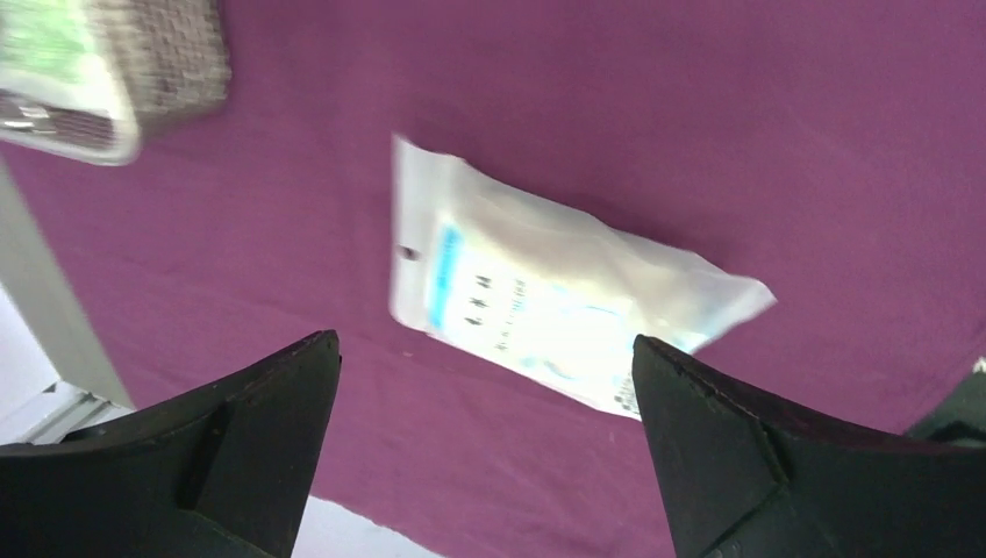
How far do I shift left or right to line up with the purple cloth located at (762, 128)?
About 105 millimeters to the right, I think.

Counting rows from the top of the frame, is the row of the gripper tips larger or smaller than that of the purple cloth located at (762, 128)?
The row number is larger for the gripper tips.

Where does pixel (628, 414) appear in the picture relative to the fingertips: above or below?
Pixel (628, 414) appears below the fingertips in the picture.

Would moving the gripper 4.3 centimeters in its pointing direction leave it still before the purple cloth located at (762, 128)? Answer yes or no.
Yes

